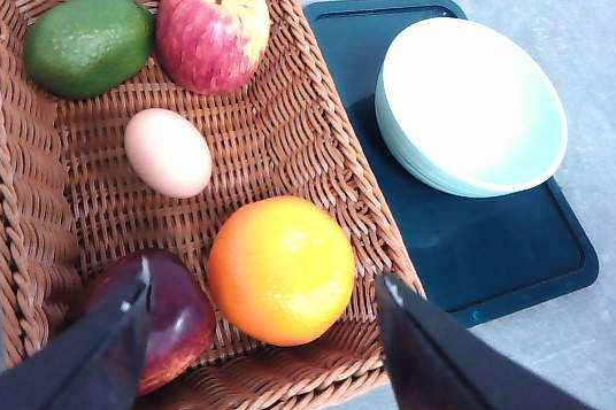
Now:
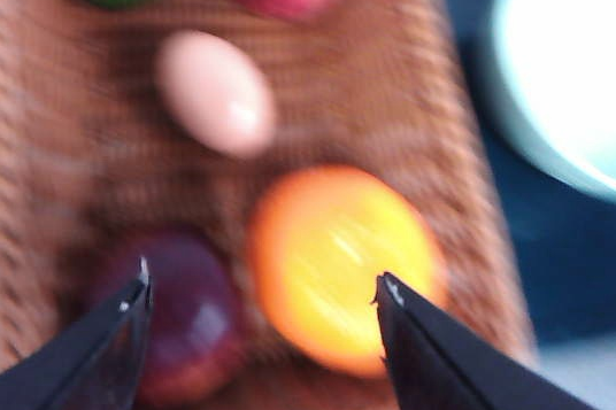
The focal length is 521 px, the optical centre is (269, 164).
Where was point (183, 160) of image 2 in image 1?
[148, 212]
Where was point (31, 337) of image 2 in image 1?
[37, 347]
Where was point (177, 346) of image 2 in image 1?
[164, 342]
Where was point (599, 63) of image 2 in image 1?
[468, 106]
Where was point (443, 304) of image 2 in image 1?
[374, 296]
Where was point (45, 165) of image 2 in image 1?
[38, 219]
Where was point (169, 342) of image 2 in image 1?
[157, 339]
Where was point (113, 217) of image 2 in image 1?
[93, 265]
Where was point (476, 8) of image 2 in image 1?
[368, 75]
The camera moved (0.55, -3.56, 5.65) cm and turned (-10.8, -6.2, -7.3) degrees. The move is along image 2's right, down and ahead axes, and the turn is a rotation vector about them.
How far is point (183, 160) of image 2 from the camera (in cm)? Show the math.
Match in image 1: (148, 212)
Lens distortion: small
Without the rotation = (148, 212) rotated by (10.8, 6.2, 7.3) degrees = (207, 102)
Shift in y = 102 - 160 = -58 px
Pixels from centre = 102 - 164 = -62 px
Depth = (focal length * move down - pixels from centre * move ahead) / shift = (521 * (-3.56) - (-62) * 5.65) / (-58) = (-1854.76 - (-350.3)) / (-58) = -1504.46 / (-58) = 25.9 cm
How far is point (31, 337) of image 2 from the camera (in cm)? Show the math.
Match in image 1: (37, 347)
Lens distortion: small
Without the rotation = (37, 347) rotated by (10.8, 6.2, 7.3) degrees = (96, 213)
Shift in y = 213 - 337 = -124 px
Pixels from centre = 213 - 164 = 49 px
Depth = (focal length * move down - pixels from centre * move ahead) / shift = (521 * (-3.56) - 49 * 5.65) / (-124) = (-1854.76 - 276.85) / (-124) = -2131.61 / (-124) = 17.2 cm
